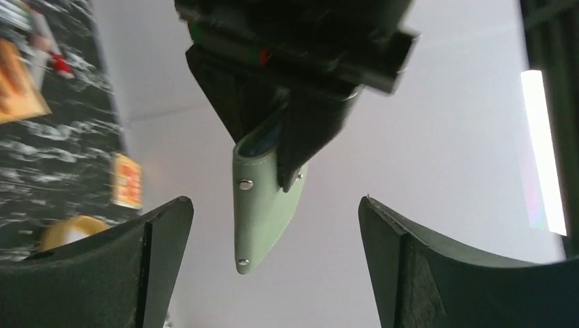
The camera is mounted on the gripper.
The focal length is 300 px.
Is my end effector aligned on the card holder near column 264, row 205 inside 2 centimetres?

yes

